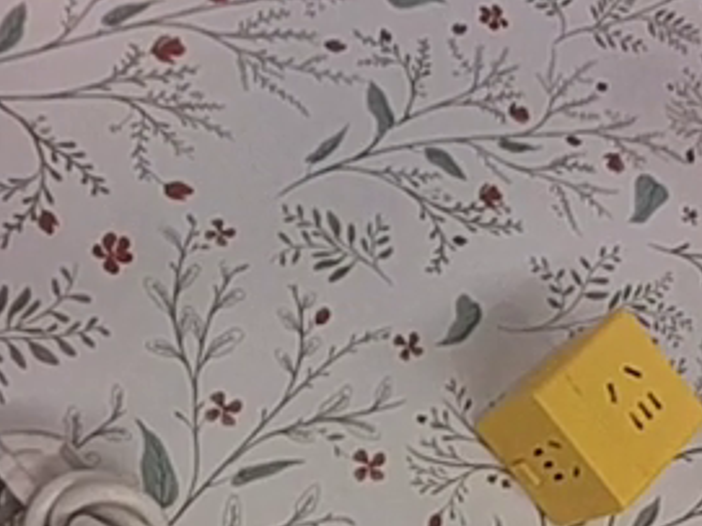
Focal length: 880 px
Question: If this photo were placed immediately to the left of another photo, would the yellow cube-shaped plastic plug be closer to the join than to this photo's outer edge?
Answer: yes

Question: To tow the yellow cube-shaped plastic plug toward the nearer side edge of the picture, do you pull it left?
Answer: no

